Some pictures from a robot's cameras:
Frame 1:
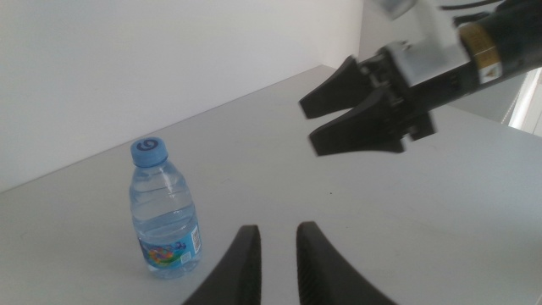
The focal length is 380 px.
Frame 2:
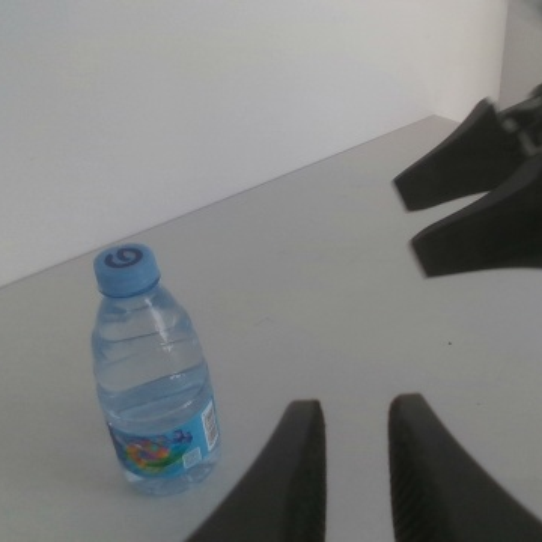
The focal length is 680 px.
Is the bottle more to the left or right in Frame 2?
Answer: left
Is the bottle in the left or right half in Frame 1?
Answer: left
